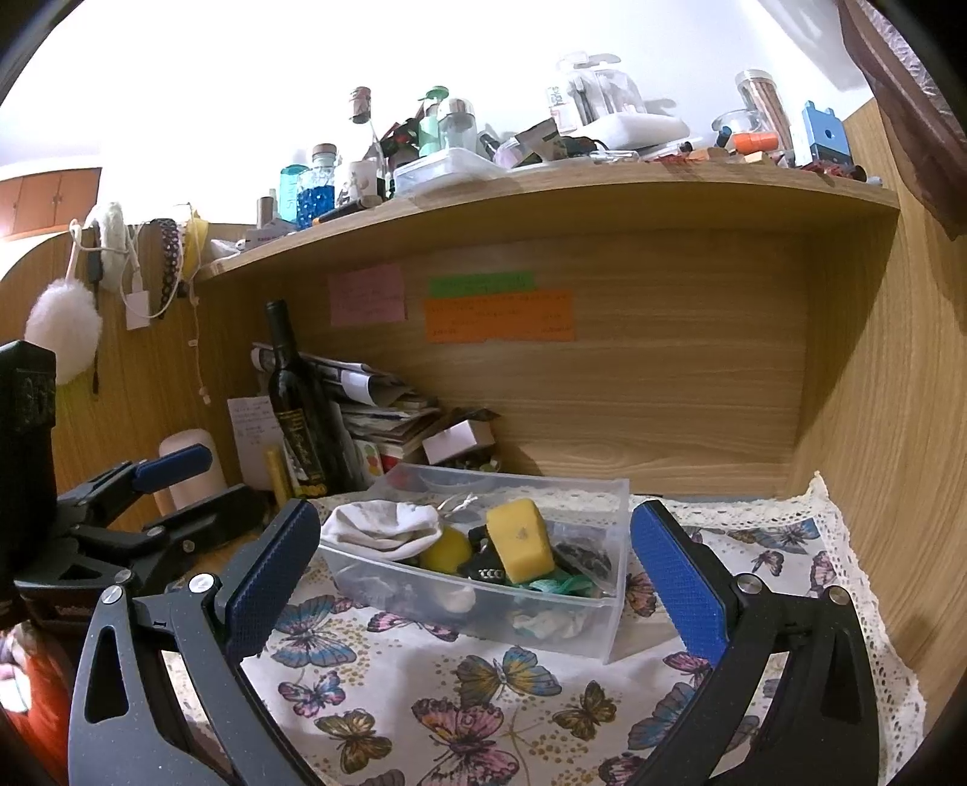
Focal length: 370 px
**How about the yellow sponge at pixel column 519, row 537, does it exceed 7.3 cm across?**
No

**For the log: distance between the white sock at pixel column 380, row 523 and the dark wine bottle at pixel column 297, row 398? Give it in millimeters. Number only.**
202

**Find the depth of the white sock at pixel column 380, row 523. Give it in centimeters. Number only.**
29.6

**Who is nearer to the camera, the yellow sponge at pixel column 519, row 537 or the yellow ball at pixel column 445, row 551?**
yellow sponge

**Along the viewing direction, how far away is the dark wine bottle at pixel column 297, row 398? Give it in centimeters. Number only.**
40.8

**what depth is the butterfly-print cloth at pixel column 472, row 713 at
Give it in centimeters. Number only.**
19.0

